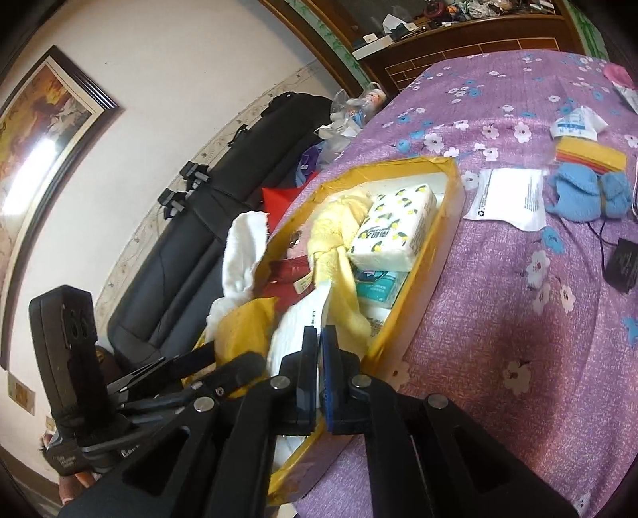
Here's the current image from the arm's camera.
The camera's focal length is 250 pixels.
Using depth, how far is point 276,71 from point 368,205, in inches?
Approximately 65.7 inches
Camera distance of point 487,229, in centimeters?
Approximately 16.3 centimeters
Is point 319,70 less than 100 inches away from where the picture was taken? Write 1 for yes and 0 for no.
1
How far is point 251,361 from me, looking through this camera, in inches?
Approximately 5.7 inches
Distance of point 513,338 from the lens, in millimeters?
Approximately 109 millimeters
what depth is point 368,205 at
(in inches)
Approximately 8.6 inches
